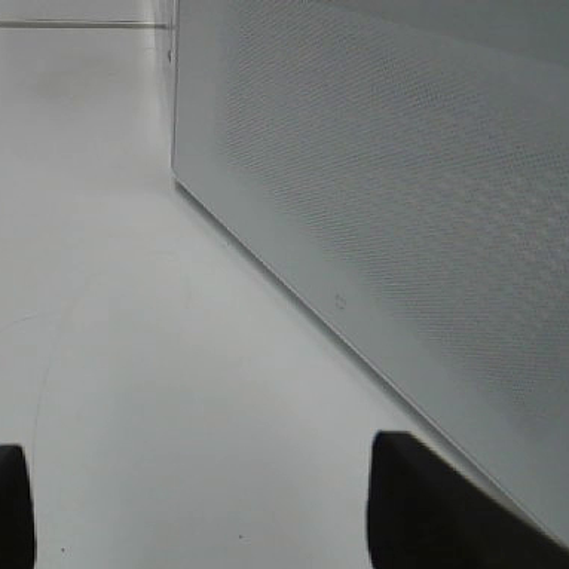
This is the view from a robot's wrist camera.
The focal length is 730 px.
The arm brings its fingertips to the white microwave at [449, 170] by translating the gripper 10 cm to the right, 2 cm up and 20 cm forward.
